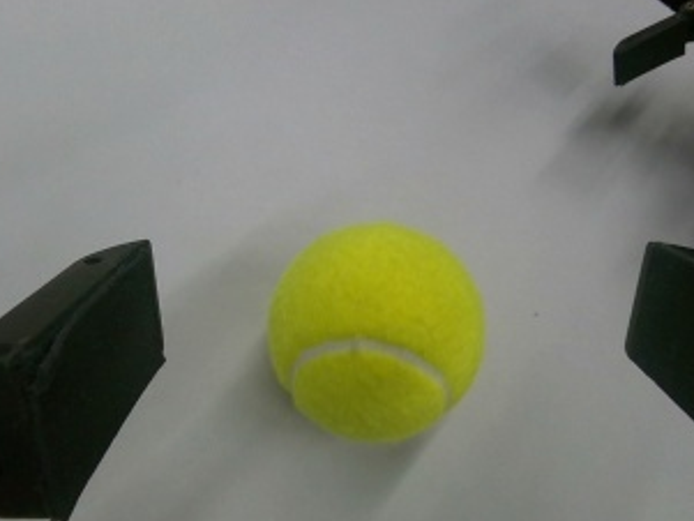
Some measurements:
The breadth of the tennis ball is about 0.06 metres.
